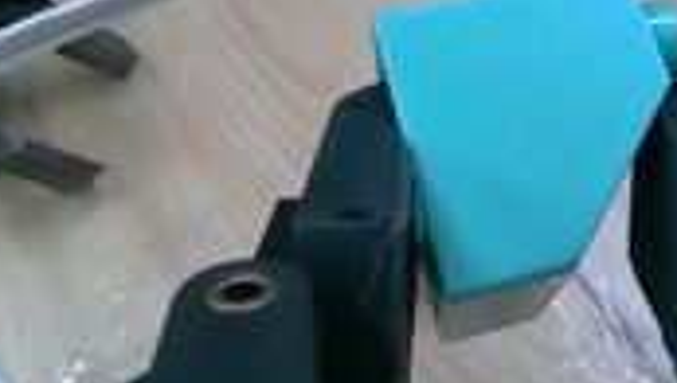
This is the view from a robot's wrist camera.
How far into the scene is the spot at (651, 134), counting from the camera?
9.3 centimetres
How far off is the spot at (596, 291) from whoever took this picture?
36.9 centimetres
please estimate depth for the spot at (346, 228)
7.5 centimetres
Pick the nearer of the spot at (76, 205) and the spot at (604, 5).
The spot at (604, 5)
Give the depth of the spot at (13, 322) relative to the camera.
42.3 centimetres
